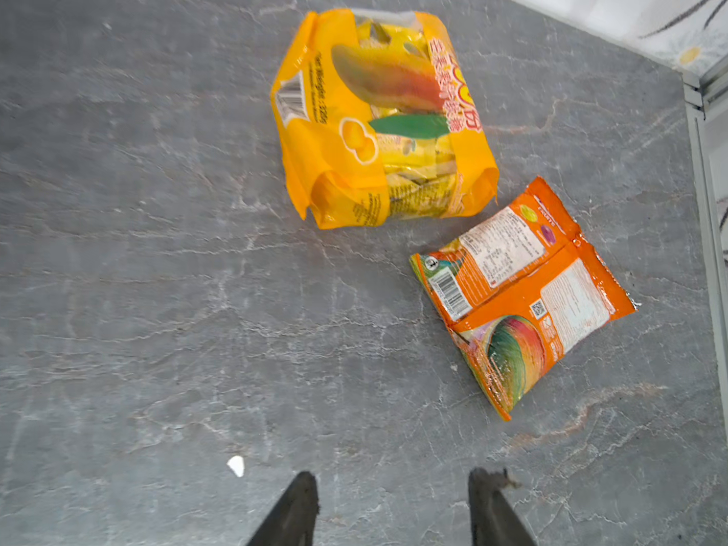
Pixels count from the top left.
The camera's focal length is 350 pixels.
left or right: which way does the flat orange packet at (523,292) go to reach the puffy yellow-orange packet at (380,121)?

left

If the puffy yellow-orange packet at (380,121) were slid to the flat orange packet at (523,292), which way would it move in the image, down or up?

down

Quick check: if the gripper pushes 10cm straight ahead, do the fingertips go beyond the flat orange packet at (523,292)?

no

